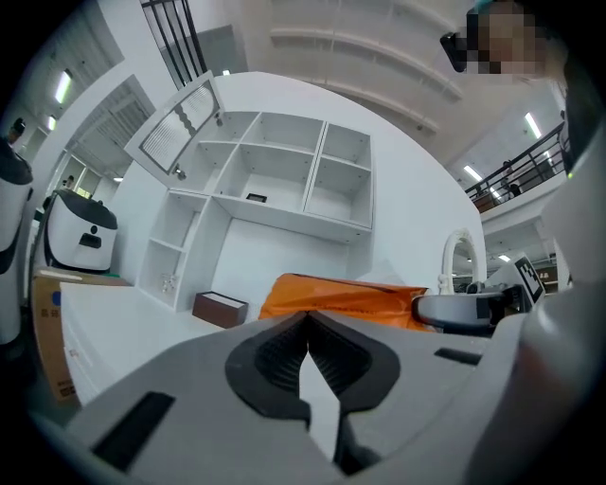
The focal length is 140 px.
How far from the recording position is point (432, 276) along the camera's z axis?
2.571ft

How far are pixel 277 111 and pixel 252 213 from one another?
1.135m

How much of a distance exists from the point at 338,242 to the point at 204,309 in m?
0.720

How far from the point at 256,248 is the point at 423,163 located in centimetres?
163.5

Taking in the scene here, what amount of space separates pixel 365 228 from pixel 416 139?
5.421 meters

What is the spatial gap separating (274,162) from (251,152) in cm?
13.4

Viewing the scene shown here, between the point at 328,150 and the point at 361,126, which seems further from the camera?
the point at 361,126

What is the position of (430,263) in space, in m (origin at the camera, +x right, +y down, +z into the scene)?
(0.882, 0.161, 0.801)

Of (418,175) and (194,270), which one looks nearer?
(194,270)

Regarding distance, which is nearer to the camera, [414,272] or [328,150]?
[414,272]

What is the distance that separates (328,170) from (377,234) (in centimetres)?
47.0

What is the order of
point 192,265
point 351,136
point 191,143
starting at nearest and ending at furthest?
point 192,265 → point 191,143 → point 351,136

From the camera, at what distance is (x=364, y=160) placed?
743mm

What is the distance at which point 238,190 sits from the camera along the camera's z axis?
2.475ft

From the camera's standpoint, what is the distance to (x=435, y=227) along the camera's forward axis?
87.0 cm

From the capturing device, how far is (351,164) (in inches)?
24.44

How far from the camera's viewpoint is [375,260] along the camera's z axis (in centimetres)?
77.4

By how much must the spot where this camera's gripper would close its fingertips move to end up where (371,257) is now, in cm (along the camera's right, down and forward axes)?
(25.6, 1.1, 41.4)

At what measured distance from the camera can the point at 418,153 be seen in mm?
1058

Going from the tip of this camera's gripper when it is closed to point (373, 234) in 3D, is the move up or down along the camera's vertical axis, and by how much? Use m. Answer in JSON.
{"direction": "up", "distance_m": 0.079}

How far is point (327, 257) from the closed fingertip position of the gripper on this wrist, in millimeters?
664

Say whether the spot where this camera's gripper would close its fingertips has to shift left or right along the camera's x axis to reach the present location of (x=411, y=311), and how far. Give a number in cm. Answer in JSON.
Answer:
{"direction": "right", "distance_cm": 9.2}

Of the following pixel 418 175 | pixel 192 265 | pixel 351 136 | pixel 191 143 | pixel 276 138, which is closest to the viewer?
pixel 192 265

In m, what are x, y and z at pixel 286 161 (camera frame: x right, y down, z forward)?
(-0.092, -0.419, 0.695)

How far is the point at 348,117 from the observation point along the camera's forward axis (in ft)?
3.555

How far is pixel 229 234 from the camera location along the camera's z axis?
755 mm

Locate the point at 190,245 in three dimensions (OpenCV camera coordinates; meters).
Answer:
(-0.450, 0.020, 0.483)
